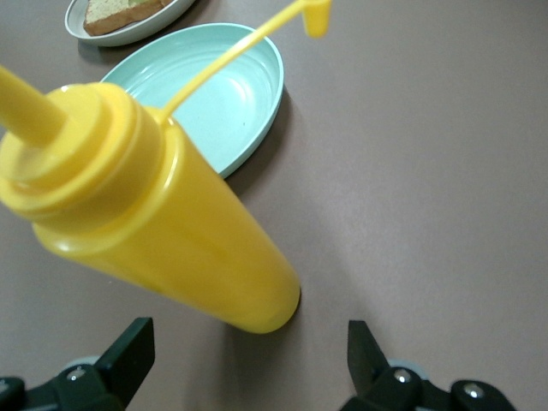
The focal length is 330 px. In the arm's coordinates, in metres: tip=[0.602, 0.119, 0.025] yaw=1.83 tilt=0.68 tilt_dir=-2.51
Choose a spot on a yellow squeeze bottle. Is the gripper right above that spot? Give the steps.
Yellow squeeze bottle: at (145, 205)
Spot straight below the gripper: (254, 327)
Error right in the image: about 0.012 m (measured parallel to the ground, though from here the point appears left of the landing spot)
Error up in the image: about 0.009 m
Image right, in the arm's axes = (cos(yaw), sin(yaw)) = (cos(1.83), sin(1.83)) = (-0.256, 0.967)
Image up, in the arm's axes = (-sin(yaw), cos(yaw)) = (-0.967, -0.256)
Move = error right * image right + error up * image up = 0.012 * (-0.256, 0.967) + 0.009 * (-0.967, -0.256) = (-0.012, 0.009) m
Goal = tip + move = (0.602, 0.119) + (-0.012, 0.009) = (0.590, 0.128) m
Length of the move = sqrt((-0.012)^2 + 0.009^2) = 0.015 m
Lined up (within 0.02 m)? 0.015 < 0.02, so yes
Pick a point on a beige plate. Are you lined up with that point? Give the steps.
Beige plate: at (129, 36)
Spot straight below the gripper: (254, 327)
Error right in the image: about -0.156 m
Error up in the image: about 0.316 m
Image right, in the arm's axes = (cos(yaw), sin(yaw)) = (cos(1.83), sin(1.83)) = (-0.256, 0.967)
Image up, in the arm's axes = (-sin(yaw), cos(yaw)) = (-0.967, -0.256)
Move = error right * image right + error up * image up = -0.156 * (-0.256, 0.967) + 0.316 * (-0.967, -0.256) = (-0.266, -0.232) m
Goal = tip + move = (0.602, 0.119) + (-0.266, -0.232) = (0.336, -0.113) m
Length of the move = sqrt((-0.266)^2 + (-0.232)^2) = 0.353 m
Lined up (within 0.02 m)? 0.353 >= 0.02, so no
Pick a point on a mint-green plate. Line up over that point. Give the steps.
Mint-green plate: at (218, 98)
Spot straight below the gripper: (254, 327)
Error right in the image: about -0.045 m
Error up in the image: about 0.196 m
Image right, in the arm's axes = (cos(yaw), sin(yaw)) = (cos(1.83), sin(1.83)) = (-0.256, 0.967)
Image up, in the arm's axes = (-sin(yaw), cos(yaw)) = (-0.967, -0.256)
Move = error right * image right + error up * image up = -0.045 * (-0.256, 0.967) + 0.196 * (-0.967, -0.256) = (-0.178, -0.094) m
Goal = tip + move = (0.602, 0.119) + (-0.178, -0.094) = (0.424, 0.025) m
Length of the move = sqrt((-0.178)^2 + (-0.094)^2) = 0.201 m
Lined up before the move (within 0.02 m)? 0.201 >= 0.02, so no
